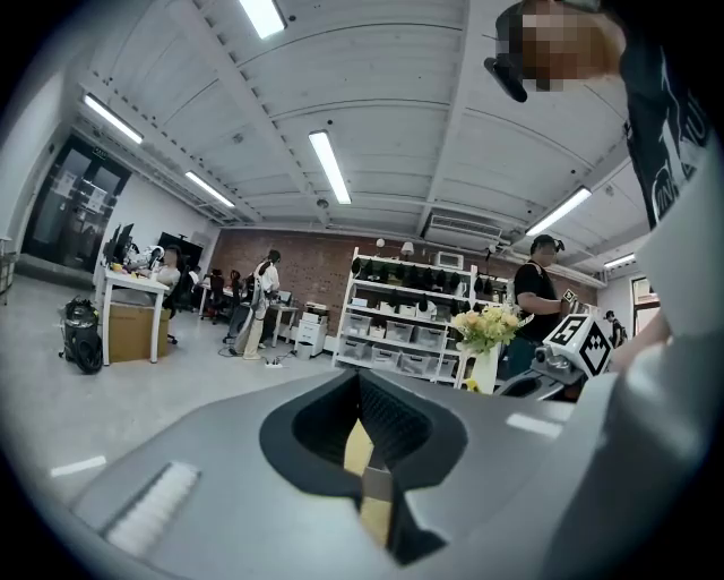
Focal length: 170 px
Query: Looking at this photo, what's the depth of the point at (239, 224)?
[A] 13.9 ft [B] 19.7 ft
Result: A
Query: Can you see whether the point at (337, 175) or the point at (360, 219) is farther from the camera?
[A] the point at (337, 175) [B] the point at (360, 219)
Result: B
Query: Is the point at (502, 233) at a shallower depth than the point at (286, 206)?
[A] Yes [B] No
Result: A
